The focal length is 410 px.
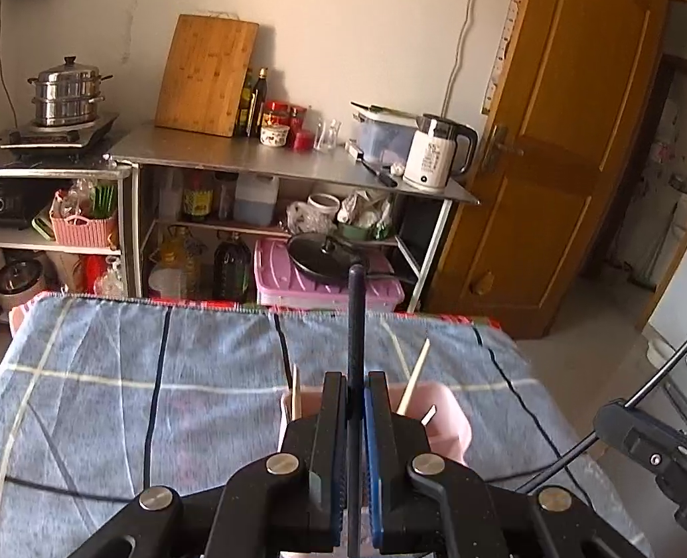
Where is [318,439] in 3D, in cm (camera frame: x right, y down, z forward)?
(-0.6, 3.6, 8.8)

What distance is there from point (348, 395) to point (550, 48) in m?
1.56

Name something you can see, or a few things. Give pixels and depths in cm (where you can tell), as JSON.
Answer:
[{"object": "pink utensil caddy", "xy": [451, 428], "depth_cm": 33.3}, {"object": "steel shelf", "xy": [290, 159], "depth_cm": 130.0}, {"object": "wooden door", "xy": [555, 133], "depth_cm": 137.1}, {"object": "table", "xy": [97, 411], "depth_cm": 38.2}, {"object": "black chopstick", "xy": [356, 325]}]

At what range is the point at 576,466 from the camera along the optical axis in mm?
444

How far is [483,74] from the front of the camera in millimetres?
1560

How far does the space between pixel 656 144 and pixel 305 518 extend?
3805 mm

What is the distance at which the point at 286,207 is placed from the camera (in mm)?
1634

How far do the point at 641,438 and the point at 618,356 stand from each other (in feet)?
8.32

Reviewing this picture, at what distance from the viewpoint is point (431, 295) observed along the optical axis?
1.69 metres

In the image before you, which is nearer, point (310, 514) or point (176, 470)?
point (310, 514)

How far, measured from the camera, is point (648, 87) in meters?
1.31

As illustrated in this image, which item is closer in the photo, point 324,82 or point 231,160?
point 231,160

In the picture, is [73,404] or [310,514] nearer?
[310,514]

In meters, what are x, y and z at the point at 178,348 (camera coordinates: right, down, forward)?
(-0.217, 0.091, 0.499)

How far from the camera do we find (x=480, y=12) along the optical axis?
139.6 cm

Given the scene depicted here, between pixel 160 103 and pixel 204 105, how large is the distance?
0.17 meters

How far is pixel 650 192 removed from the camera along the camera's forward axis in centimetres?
277.8

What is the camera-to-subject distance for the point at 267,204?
153.3 cm
